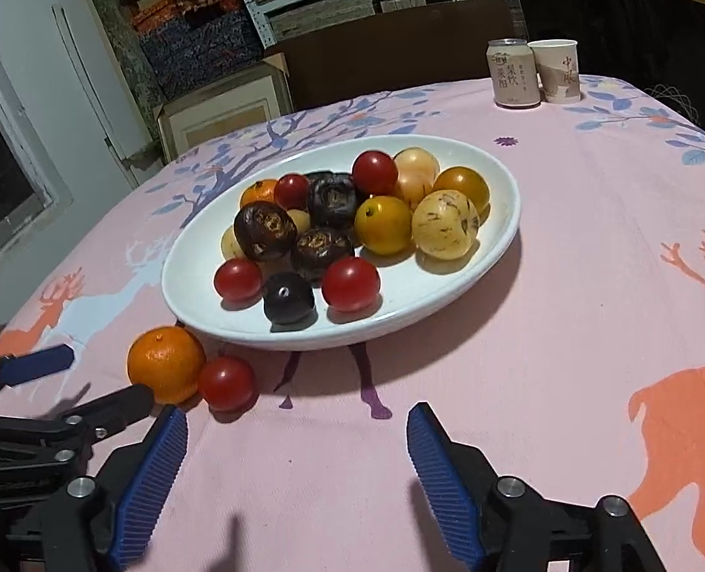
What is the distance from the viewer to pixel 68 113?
3.673 ft

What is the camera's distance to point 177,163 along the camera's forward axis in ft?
2.160

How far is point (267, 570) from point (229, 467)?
0.058m

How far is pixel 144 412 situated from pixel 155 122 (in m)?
1.751

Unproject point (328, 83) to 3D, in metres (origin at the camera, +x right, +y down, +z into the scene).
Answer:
(-0.065, -0.734, 1.278)

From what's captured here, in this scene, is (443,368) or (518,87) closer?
(443,368)

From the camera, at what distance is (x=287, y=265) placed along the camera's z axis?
256 millimetres

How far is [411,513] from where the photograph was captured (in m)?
0.133

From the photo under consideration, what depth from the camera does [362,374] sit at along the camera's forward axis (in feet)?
0.638

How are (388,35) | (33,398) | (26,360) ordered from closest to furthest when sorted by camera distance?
(26,360)
(33,398)
(388,35)

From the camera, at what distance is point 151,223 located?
1.455 feet

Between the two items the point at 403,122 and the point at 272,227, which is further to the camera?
the point at 403,122

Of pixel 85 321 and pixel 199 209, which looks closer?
pixel 85 321

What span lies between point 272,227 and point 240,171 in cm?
29.3

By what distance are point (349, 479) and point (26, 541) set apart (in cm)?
12.7

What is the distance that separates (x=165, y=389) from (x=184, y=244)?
0.142 meters

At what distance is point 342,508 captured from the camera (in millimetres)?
140

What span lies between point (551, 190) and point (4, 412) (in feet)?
1.651

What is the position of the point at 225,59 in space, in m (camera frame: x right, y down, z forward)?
(-0.497, -0.967, 1.381)

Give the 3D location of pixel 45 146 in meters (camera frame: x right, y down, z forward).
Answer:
(-1.114, -0.553, 1.053)

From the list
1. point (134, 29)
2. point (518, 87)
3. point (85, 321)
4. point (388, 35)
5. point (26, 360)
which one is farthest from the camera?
point (134, 29)

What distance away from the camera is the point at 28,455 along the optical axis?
3.81 inches

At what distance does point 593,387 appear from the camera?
15.0 centimetres
